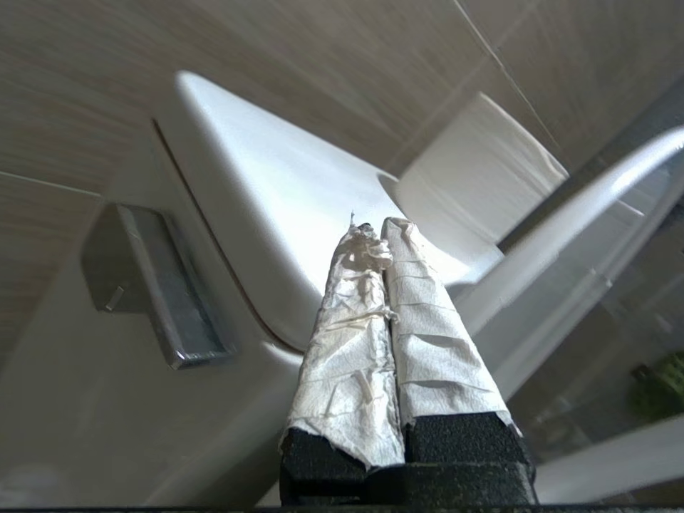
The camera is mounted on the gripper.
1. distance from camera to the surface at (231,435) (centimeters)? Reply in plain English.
Measured from the camera, the surface at (231,435) is 19.6 centimeters away.
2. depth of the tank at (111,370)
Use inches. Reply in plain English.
The distance from the camera to the tank at (111,370) is 9.4 inches.
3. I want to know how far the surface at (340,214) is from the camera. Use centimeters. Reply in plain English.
The surface at (340,214) sits 26.5 centimeters from the camera.
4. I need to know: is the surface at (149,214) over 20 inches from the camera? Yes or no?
no
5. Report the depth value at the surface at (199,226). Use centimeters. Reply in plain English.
Seen from the camera, the surface at (199,226) lies at a depth of 21.5 centimeters.
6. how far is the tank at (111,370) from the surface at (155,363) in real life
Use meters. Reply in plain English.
Taking depth into account, the surface at (155,363) and the tank at (111,370) are 0.039 meters apart.
